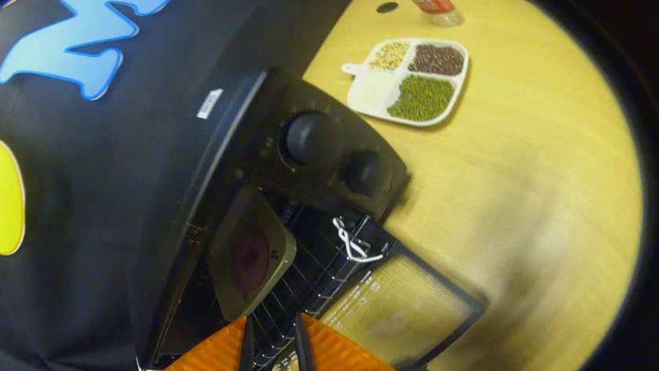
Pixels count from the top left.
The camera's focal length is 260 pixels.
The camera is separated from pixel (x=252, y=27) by 36.8 cm.
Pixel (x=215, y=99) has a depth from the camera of 16.2 cm.
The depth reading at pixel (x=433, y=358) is 16.1 cm.
